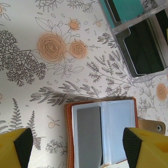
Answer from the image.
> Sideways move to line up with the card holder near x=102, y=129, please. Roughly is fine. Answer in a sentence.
The off-center distance of the card holder near x=102, y=129 from the gripper centerline is 4cm to the right.
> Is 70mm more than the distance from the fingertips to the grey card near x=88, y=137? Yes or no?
no
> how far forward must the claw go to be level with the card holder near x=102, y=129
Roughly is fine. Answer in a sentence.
The approach-axis offset between the TCP and the card holder near x=102, y=129 is 8cm.
